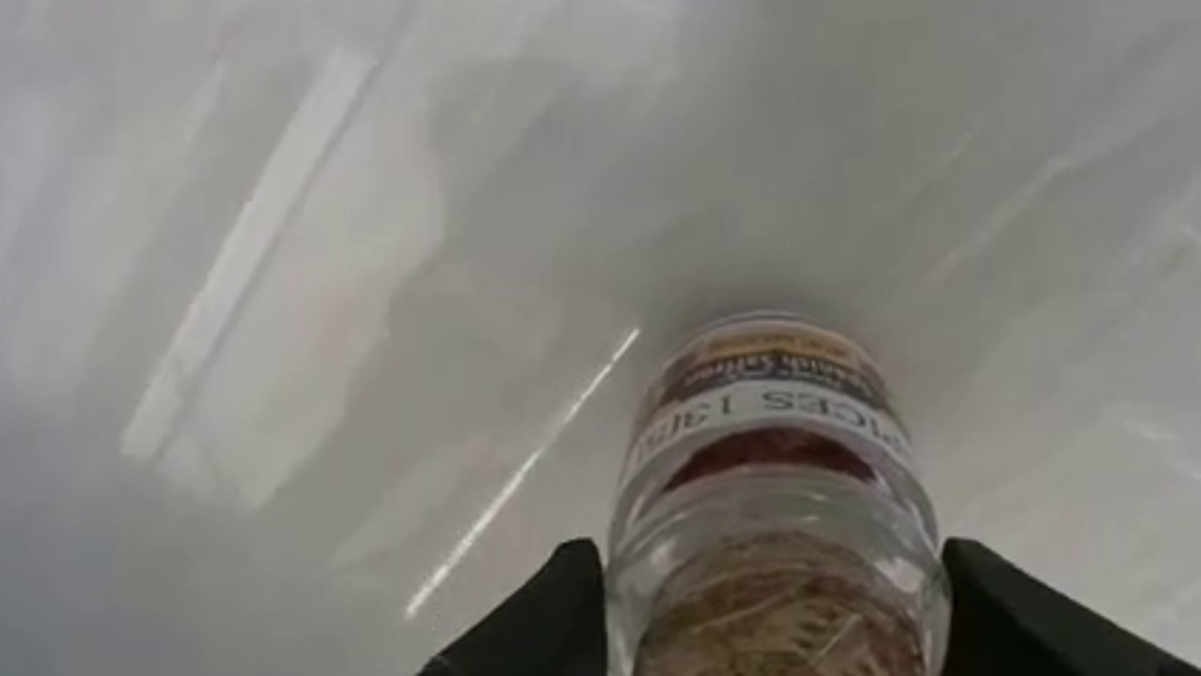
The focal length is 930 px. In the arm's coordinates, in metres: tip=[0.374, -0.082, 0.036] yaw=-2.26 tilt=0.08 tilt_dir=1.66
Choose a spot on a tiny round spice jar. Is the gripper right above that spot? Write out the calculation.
Tiny round spice jar: at (773, 572)
Going straight down, the gripper lands at: (791, 595)
Error right in the picture ≈ -0.003 m
Error up in the picture ≈ 0.017 m
Picture right, in the arm's axes = (cos(yaw), sin(yaw)) = (cos(-2.26), sin(-2.26)) = (-0.636, -0.772)
Picture up, in the arm's axes = (-sin(yaw), cos(yaw)) = (0.772, -0.636)
Move = error right × picture right + error up × picture up = -0.003 × (-0.636, -0.772) + 0.017 × (0.772, -0.636) = (0.015, -0.008) m
Goal = tip + move = (0.374, -0.082) + (0.015, -0.008) = (0.389, -0.090) m
Length of the move = √(0.015² + (-0.008)²) = 0.017 m
Lined up (within 0.02 m)? 0.017 < 0.02, so yes
